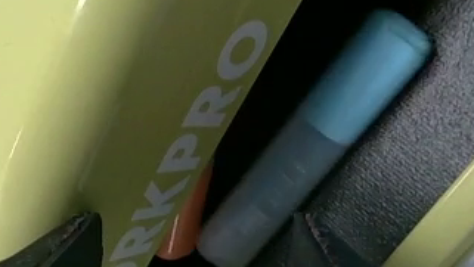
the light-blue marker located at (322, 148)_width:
0.9 inches
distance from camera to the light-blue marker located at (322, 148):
8.1 inches
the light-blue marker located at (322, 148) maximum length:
4.6 inches
